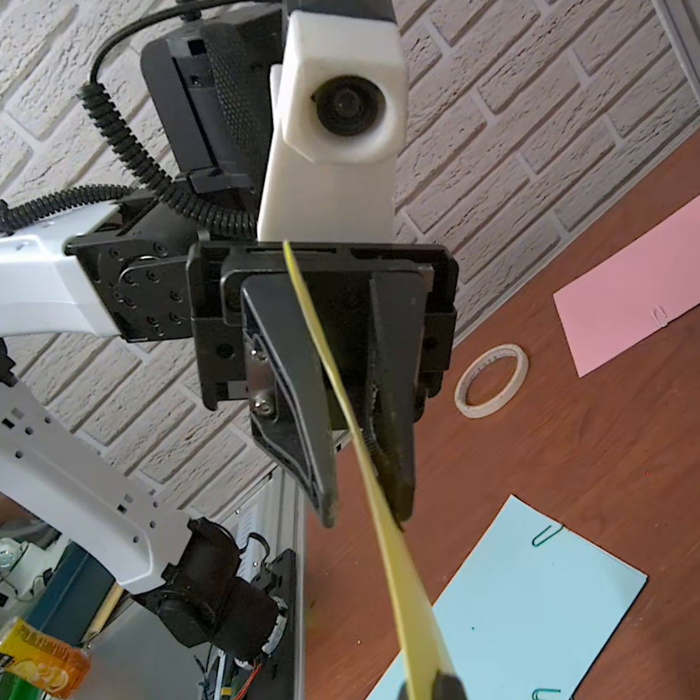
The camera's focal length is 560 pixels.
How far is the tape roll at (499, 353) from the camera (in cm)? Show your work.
Actual size ≈ 9.3 cm
Edge pixels: (461, 412), (523, 350)
Apparent size = sqrt((523 - 461)^2 + (412 - 350)^2) = 88 px
Distance = focal length * actual size / apparent size = 560 * 9.3 / 88 = 59.2 cm
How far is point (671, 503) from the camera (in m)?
0.380
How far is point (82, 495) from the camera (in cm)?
46.1
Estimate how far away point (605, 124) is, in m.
0.725
